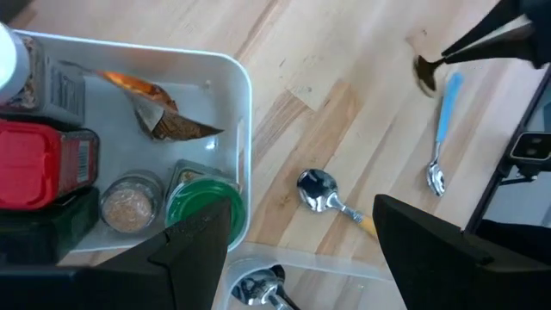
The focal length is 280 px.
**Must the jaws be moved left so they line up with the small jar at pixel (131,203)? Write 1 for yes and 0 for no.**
1

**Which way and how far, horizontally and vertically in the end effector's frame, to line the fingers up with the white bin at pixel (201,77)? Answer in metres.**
0.075 metres to the left, then 0.039 metres up

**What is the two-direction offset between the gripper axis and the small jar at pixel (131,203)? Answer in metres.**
0.112 metres to the left, then 0.040 metres down

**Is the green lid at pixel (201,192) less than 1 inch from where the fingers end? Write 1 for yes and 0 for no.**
0

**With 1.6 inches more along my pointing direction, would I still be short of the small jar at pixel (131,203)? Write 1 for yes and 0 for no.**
1

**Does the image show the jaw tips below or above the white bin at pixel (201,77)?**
below

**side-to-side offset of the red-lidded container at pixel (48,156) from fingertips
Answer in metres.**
0.139 metres to the left

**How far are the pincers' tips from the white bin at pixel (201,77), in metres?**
approximately 0.169 metres

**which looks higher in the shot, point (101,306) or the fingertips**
the fingertips

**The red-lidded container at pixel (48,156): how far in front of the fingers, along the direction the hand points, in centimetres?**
approximately 4.9 centimetres

